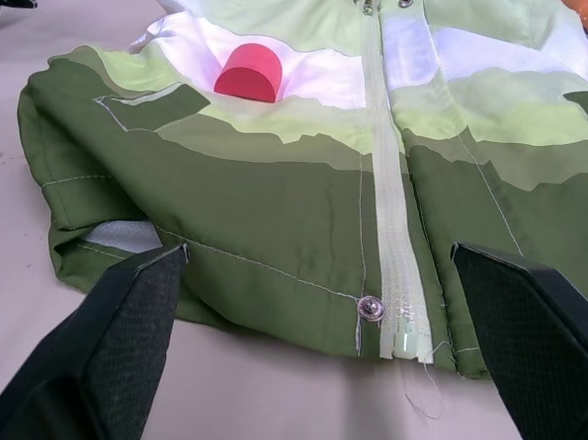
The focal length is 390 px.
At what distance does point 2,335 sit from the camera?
14.1 cm

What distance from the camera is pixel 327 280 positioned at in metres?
0.141

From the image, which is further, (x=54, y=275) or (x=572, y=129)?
(x=572, y=129)

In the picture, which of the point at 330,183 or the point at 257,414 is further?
the point at 330,183

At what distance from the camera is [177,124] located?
20.6cm

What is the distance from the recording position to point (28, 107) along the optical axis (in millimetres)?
178

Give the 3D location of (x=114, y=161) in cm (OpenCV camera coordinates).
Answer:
(-7.6, -2.5, 16.5)

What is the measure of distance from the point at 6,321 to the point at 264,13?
1.076 ft

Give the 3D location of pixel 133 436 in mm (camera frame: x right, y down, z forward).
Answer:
(-28, 37, 66)

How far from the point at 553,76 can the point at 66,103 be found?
0.303 meters

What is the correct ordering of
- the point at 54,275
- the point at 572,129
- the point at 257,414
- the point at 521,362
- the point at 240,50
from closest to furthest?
the point at 521,362
the point at 257,414
the point at 54,275
the point at 572,129
the point at 240,50

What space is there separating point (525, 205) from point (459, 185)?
0.031 meters

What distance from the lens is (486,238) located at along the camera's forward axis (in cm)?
16.4

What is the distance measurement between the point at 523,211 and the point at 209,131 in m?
0.161

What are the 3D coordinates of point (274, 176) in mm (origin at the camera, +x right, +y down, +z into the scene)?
(-9, -21, 186)

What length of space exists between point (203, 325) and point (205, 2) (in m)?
0.325

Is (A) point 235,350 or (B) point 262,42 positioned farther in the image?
(B) point 262,42

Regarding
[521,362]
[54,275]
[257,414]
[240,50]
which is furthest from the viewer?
[240,50]

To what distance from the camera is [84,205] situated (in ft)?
0.545

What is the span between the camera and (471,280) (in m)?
0.093

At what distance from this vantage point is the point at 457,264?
0.102 metres

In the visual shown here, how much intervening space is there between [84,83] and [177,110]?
4.7 centimetres

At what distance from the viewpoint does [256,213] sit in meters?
0.160
